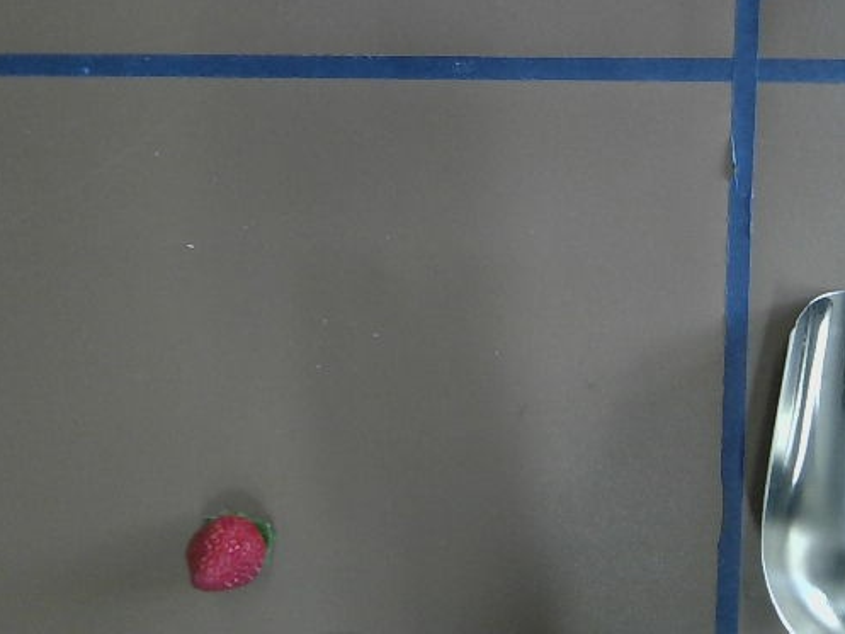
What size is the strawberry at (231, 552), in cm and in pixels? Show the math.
True size ≈ 3.2 cm
Edges: (187, 552), (267, 552)
Size in pixels = 267 − 187 = 80 px
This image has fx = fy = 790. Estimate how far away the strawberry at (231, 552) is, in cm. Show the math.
Depth = focal length × true size ÷ size in pixels = 790 × 3.2 ÷ 80 = 31.6 cm
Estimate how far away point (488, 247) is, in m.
0.342
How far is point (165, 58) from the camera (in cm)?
34.3
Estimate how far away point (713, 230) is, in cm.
33.8
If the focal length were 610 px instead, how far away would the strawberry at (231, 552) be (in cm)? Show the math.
Depth = focal length × true size ÷ size in pixels = 610 × 3.2 ÷ 80 = 24.4 cm
